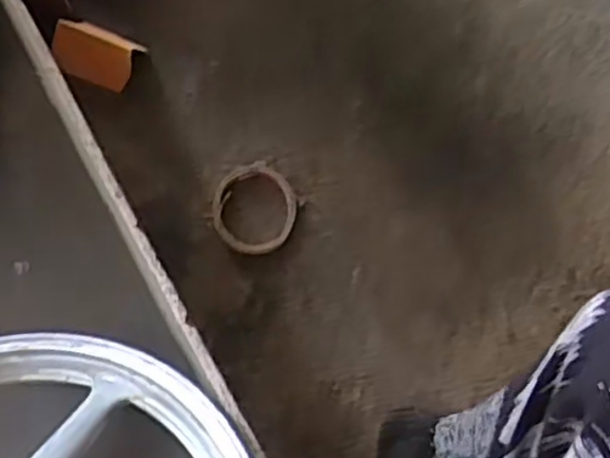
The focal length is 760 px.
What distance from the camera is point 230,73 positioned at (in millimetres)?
785

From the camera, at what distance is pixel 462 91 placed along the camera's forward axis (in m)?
0.81

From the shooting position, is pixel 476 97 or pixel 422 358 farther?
pixel 476 97

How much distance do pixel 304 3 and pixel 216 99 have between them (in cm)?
15.3

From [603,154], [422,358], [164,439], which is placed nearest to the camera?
[164,439]

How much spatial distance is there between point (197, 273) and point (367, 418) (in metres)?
0.21

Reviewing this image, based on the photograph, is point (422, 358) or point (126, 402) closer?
point (126, 402)

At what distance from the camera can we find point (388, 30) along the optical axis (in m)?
0.83

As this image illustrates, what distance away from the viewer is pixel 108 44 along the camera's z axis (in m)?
0.76

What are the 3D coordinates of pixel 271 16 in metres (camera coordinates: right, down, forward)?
(-0.036, -0.229, 0.812)

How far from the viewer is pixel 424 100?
804 millimetres

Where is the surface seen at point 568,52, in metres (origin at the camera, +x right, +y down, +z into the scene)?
(0.285, -0.191, 0.841)

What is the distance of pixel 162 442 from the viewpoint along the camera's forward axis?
22.94 inches

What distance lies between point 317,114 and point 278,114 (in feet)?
0.13

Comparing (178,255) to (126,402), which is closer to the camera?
(126,402)

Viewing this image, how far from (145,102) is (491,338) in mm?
416

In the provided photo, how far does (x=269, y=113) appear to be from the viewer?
30.74 inches

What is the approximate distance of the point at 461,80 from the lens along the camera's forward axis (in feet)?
2.68

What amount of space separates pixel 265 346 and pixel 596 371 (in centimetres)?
45.2

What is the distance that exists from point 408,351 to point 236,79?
0.32 meters

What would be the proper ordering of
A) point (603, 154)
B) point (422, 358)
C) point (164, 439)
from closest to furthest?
point (164, 439) < point (422, 358) < point (603, 154)

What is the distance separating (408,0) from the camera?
2.787 feet

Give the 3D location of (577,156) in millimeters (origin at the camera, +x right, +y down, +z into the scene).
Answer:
(280, -75, 801)
